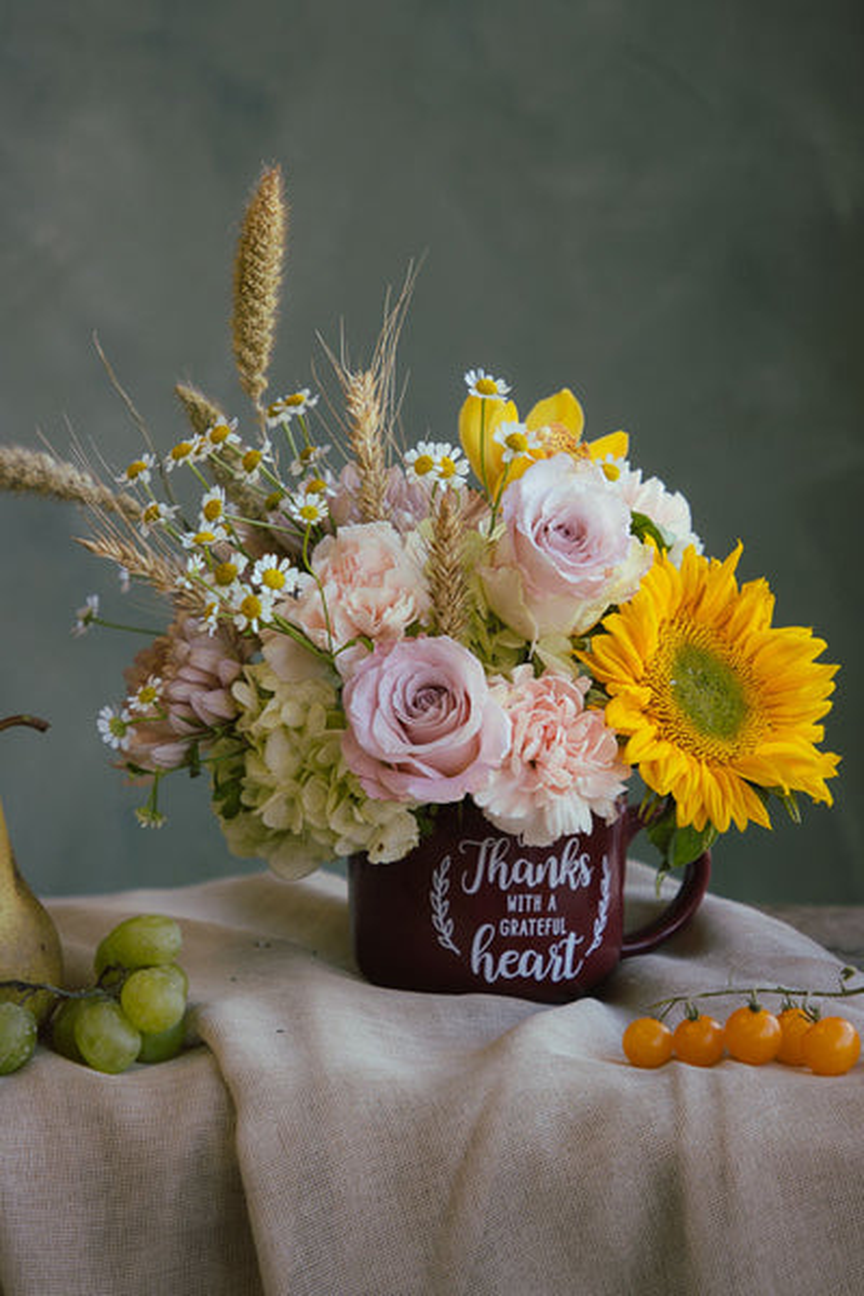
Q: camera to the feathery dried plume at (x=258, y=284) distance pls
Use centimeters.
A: I'd say 68.4 centimeters.
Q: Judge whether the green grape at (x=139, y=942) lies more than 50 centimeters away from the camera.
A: Yes.
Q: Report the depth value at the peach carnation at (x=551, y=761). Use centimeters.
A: Estimated at 64.6 centimeters.
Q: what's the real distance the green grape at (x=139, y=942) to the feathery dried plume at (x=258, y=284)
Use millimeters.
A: I get 228 millimeters.
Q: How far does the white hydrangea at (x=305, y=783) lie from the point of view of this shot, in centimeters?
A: The depth is 67.4 centimeters.
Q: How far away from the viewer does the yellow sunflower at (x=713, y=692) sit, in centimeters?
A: Maybe 66.9 centimeters.
